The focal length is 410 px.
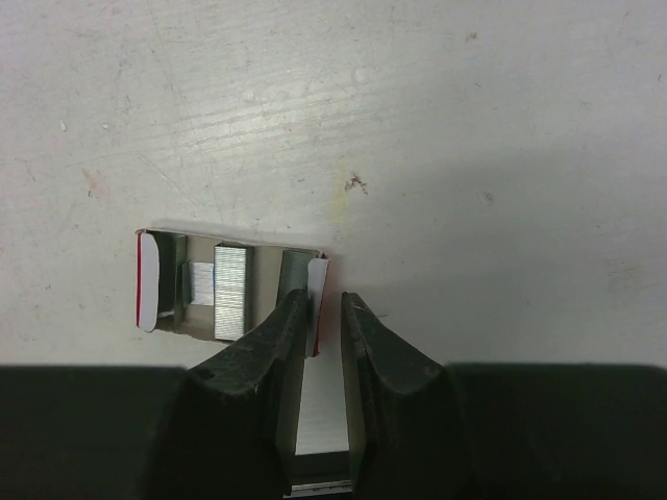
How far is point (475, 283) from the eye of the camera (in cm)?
14.7

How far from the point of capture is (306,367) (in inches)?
6.34

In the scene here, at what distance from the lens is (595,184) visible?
13.6 centimetres

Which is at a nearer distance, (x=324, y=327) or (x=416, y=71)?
(x=416, y=71)

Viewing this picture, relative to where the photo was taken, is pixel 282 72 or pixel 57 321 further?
pixel 57 321

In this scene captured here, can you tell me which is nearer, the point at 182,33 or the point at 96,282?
the point at 182,33

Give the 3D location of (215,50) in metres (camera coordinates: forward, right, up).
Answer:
(0.142, -0.040, 0.069)

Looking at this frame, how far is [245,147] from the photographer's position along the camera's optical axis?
14.7 cm

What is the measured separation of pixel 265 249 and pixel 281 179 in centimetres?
2.6

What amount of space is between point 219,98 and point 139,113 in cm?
3.1

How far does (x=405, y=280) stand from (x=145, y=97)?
11.6 centimetres

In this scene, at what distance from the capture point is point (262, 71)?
0.141 meters

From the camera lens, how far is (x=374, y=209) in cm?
14.6

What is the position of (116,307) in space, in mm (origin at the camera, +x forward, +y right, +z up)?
(165, -87, -24)

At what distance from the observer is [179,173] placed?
15.2 centimetres

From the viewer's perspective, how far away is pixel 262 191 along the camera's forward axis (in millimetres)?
149

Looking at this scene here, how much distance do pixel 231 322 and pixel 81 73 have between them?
0.107 m

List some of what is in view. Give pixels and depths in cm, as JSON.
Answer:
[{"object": "staple box", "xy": [149, 281], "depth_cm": 15.0}]
